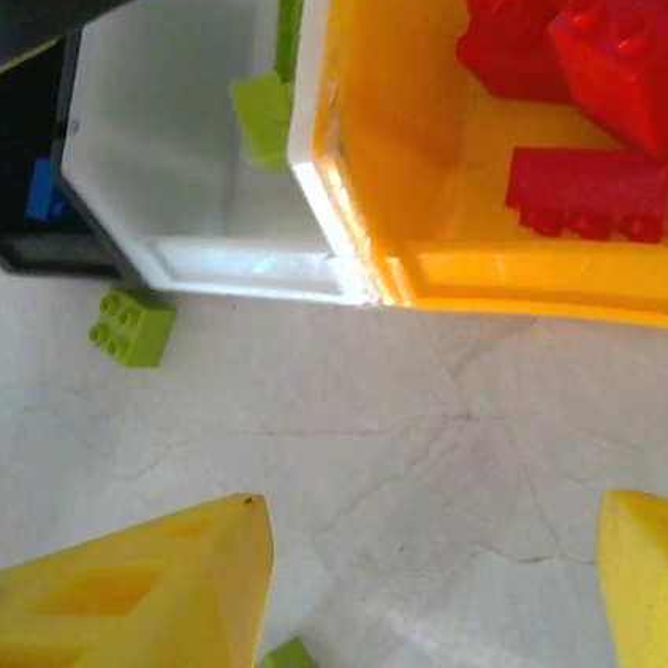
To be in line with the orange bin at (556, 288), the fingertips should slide 4 centimeters to the right.
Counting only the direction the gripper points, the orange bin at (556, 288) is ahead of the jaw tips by 10 centimeters.
